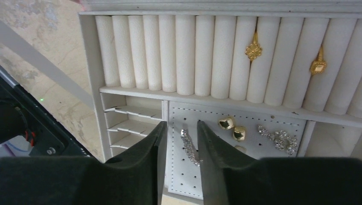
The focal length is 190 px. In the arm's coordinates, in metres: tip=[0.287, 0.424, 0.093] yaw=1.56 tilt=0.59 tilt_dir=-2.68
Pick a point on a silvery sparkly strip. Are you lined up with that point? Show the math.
Silvery sparkly strip: pixel (188, 145)
Where the gripper would land: (184, 121)
Gap right in the image ≈ 0.004 m
Gap up in the image ≈ -0.022 m
Image right, in the arm's axes = (cos(yaw), sin(yaw)) = (cos(1.56), sin(1.56)) = (0.011, 1.000)
Image up, in the arm's axes = (-sin(yaw), cos(yaw)) = (-1.000, 0.011)
Move = gap right × image right + gap up × image up = 0.004 × (0.011, 1.000) + (-0.022) × (-1.000, 0.011) = (0.022, 0.004) m
Target = tip + move = (0.287, 0.424) + (0.022, 0.004) = (0.309, 0.428) m
Distance to move = √(0.022² + 0.004²) = 0.022 m
Lined up (within 0.02 m)? 0.022 ≥ 0.02, so no
